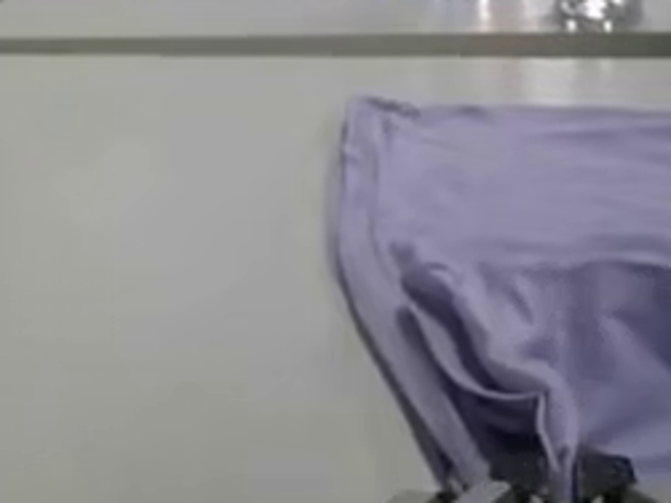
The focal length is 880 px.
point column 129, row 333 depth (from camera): 30.0 cm
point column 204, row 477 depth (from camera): 23.6 cm
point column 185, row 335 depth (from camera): 29.5 cm
